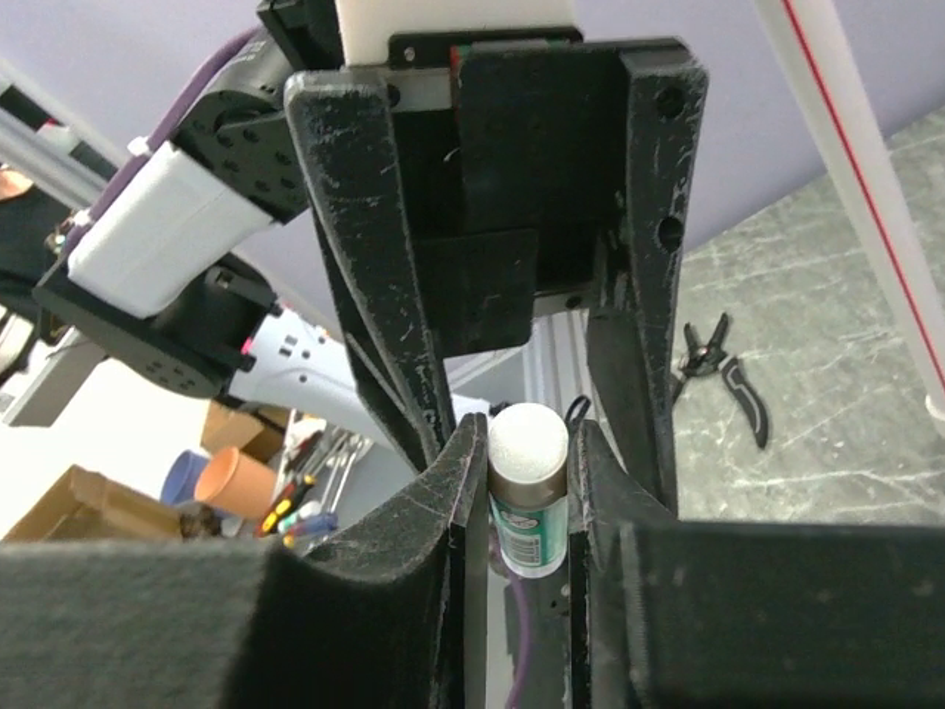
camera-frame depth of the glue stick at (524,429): 5.3 inches
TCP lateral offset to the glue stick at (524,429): 0.1 inches left
